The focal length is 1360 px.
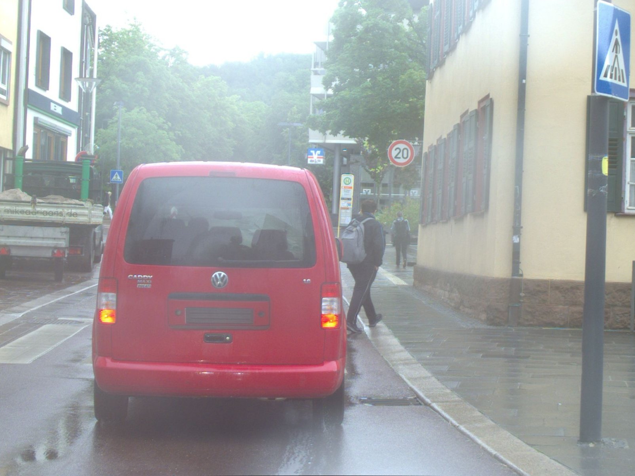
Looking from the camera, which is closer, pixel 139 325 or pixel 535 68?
pixel 139 325

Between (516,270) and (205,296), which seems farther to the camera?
(516,270)

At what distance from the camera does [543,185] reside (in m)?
18.0

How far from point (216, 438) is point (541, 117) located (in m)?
10.5

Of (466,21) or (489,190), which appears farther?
(466,21)

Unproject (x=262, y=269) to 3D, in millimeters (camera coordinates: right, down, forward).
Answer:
(-352, 198, 8634)

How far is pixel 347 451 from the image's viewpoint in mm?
8597

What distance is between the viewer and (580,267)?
1808 cm

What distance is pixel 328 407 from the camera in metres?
8.76

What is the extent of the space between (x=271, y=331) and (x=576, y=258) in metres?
10.1

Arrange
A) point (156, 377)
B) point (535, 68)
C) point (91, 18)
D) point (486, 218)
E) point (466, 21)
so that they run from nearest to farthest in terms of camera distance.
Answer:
1. point (156, 377)
2. point (535, 68)
3. point (486, 218)
4. point (466, 21)
5. point (91, 18)

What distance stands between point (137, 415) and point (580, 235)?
35.7 feet

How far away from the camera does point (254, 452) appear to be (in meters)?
8.49

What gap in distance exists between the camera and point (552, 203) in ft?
59.1

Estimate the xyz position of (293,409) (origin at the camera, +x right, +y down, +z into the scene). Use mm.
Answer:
(-149, 1069, 8545)

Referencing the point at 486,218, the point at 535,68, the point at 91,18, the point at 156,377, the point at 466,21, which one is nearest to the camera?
the point at 156,377

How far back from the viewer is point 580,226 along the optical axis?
17981 mm

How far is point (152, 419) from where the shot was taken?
9233 millimetres

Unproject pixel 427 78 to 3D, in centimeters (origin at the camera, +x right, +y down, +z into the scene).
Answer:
(268, -386, 3312)

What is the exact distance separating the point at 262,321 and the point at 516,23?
1059 cm

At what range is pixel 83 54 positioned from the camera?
161 feet

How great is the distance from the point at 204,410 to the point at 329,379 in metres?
0.81

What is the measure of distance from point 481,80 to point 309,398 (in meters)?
13.8
